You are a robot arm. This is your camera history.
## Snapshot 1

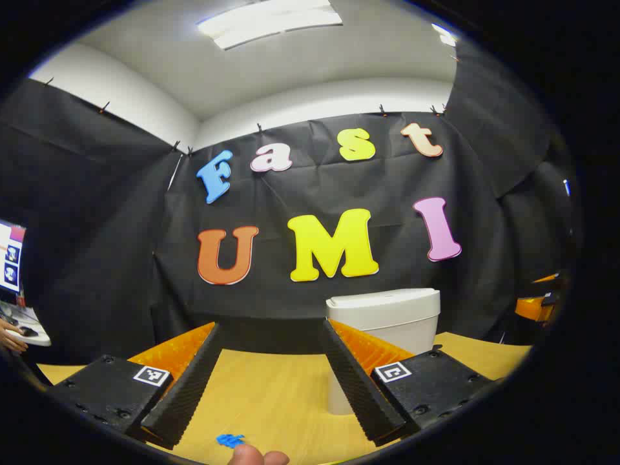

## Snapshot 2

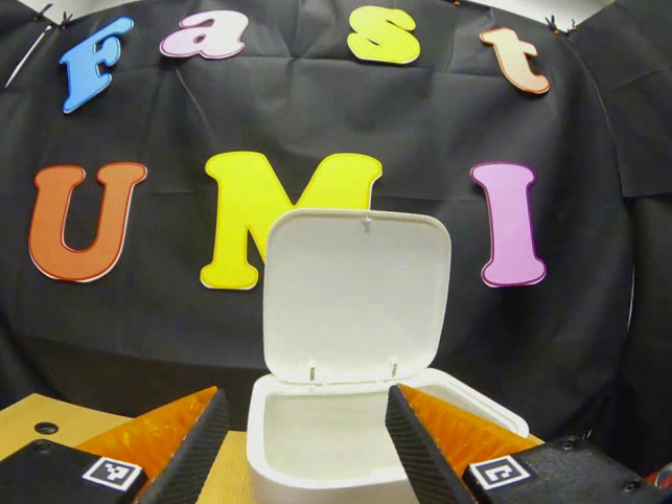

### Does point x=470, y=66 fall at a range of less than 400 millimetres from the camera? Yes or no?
no

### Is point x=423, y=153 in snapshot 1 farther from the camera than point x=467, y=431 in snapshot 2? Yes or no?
yes

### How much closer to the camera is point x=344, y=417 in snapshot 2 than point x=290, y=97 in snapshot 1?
1184 millimetres

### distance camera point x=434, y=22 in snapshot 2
647 millimetres

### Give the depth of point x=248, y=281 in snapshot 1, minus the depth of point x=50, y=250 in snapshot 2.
230 millimetres

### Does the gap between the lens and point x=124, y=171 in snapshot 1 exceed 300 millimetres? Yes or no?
yes

